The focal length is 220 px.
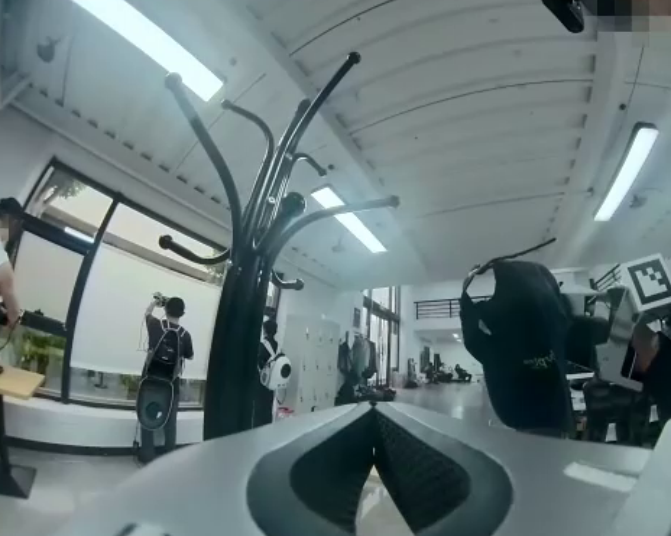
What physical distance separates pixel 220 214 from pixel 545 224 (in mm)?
4072

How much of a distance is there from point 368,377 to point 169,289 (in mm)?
3838

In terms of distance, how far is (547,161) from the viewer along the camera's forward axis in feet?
4.340

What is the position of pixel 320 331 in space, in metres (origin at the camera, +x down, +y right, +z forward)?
(0.970, -0.248, 3.272)

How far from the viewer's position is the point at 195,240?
271.2 cm

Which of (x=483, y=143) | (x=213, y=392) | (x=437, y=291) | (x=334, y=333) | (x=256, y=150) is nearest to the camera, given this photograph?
(x=213, y=392)

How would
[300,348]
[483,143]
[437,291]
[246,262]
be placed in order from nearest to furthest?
[246,262]
[483,143]
[300,348]
[437,291]

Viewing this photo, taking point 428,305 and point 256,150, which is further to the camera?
point 428,305

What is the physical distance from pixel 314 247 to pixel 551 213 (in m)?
3.288

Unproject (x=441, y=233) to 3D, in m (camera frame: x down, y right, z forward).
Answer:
(-0.484, 1.369, 2.647)

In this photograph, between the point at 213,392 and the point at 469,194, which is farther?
the point at 469,194

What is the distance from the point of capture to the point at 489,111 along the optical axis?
1.184 m

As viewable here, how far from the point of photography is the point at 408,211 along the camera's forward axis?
2400 millimetres

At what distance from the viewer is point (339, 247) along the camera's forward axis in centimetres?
262.9

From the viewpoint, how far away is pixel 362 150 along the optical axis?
1.773 meters

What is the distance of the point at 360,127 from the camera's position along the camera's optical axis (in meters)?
1.574

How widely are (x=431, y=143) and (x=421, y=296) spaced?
3708mm

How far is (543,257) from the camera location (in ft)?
7.951

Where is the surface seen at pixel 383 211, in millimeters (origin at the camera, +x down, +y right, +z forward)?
(-592, 488, 2212)

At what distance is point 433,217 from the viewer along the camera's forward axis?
2.411m

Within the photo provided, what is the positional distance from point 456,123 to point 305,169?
135.0 cm

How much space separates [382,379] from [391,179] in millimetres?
4363

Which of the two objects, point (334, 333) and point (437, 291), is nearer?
point (334, 333)
